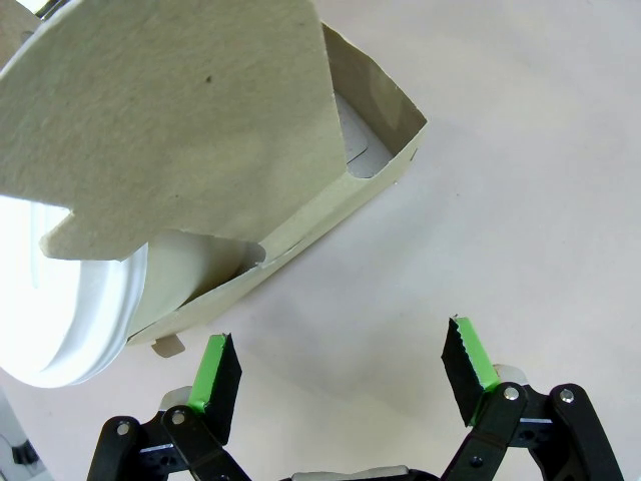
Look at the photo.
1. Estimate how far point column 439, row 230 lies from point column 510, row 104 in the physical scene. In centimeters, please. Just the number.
11.2
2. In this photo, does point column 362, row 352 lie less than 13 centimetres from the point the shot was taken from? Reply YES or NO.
NO
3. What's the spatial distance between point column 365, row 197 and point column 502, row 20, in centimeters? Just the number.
20.1
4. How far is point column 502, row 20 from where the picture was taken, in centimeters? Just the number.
23.2
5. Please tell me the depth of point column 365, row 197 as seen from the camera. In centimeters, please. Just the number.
21.1
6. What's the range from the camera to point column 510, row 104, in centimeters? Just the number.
22.8
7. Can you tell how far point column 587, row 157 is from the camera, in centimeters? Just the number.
21.7
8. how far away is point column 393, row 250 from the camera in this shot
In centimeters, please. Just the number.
23.5
